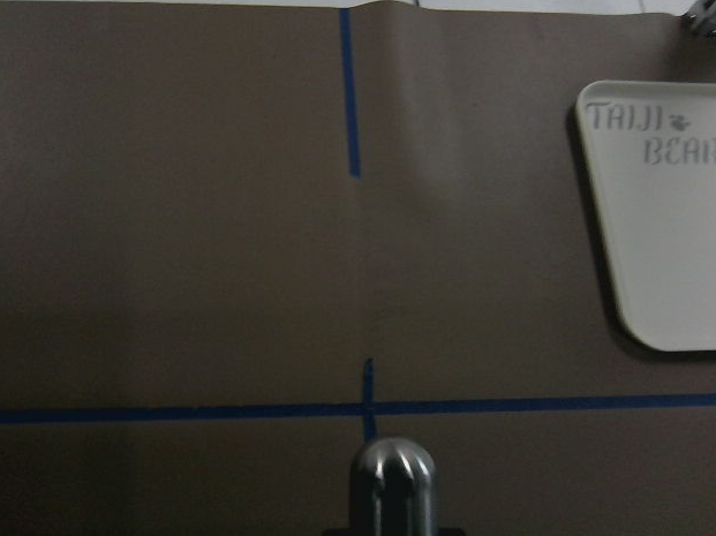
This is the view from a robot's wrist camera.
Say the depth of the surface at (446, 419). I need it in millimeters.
Around 401 millimeters
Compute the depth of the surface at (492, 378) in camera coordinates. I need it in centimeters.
Around 41.2 centimeters
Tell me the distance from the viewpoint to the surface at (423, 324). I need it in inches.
Around 16.5 inches
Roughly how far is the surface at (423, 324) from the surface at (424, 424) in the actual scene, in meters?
Around 0.076 meters
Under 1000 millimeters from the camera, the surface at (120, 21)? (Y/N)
Y
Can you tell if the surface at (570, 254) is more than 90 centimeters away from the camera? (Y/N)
N
